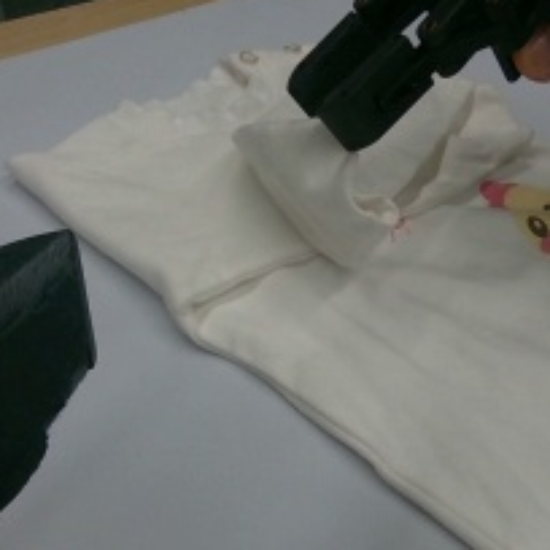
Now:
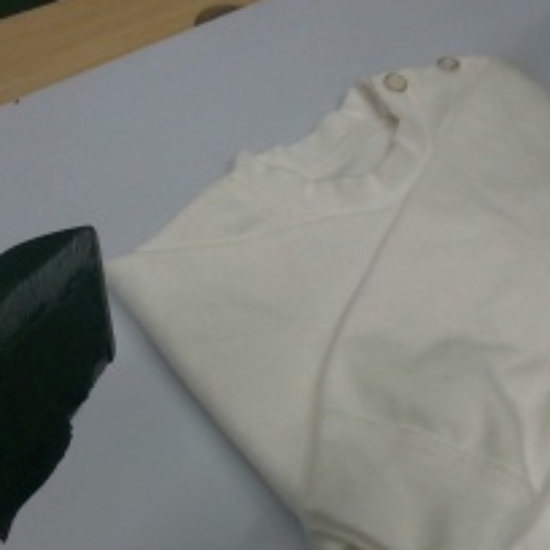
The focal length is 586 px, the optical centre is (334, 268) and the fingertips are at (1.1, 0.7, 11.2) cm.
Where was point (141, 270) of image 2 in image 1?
[42, 168]
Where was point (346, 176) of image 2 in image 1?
[207, 112]
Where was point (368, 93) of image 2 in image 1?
[227, 66]
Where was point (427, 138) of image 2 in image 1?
[273, 91]
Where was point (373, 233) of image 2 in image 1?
[228, 143]
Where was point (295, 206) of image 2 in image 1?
[166, 129]
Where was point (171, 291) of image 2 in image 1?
[65, 176]
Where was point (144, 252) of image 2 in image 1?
[44, 156]
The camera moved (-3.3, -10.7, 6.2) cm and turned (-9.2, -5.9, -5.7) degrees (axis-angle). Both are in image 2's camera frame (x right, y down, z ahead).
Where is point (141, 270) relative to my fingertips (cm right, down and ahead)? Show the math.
Same point in image 1: (42, 168)
Lens distortion: small
Corrected for the turn = (42, 168) rotated by (9.2, 5.9, 5.7) degrees = (119, 48)
Disparity in y = 48 − 270 = -222 px
Pixels from centre = 48 − 268 = -220 px
Depth = (focal length × move down − pixels from centre × move ahead) / disparity = (586 × (-10.7) − (-220) × 6.2) / (-222) = (-6270.2 − (-1364)) / (-222) = -4906.2 / (-222) = 22.1 cm
Right of the camera = (x − centre x) × depth / focal length = (141 − 334) × 22.1 / 586 = -7.3 cm
Down from the camera = (y − centre y) × depth / focal length = (270 − 268) × 22.1 / 586 = 0.1 cm
Offset = (right, down, depth) − fingertips = (-7.3, 0.1, 22.1) − (1.1, 0.7, 11.2) = (-8.4, -0.6, 10.9) cm
Would the fingertips close on that exact spot? no
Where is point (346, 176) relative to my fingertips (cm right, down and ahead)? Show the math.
Same point in image 1: (207, 112)
Lens distortion: small
Corrected for the turn = (207, 112) rotated by (9.2, 5.9, 5.7) degrees = (285, 0)
Disparity in y = 0 − 176 = -176 px
Pixels from centre = 0 − 268 = -268 px
Depth = (focal length × move down − pixels from centre × move ahead) / disparity = (586 × (-10.7) − (-268) × 6.2) / (-176) = (-6270.2 − (-1661.6)) / (-176) = -4608.6 / (-176) = 26.2 cm
Right of the camera = (x − centre x) × depth / focal length = (346 − 334) × 26.2 / 586 = 0.5 cm
Down from the camera = (y − centre y) × depth / focal length = (176 − 268) × 26.2 / 586 = -4.1 cm
Offset = (right, down, depth) − fingertips = (0.5, -4.1, 26.2) − (1.1, 0.7, 11.2) = (-0.6, -4.8, 15.0) cm
Would the fingertips close on that exact spot? no
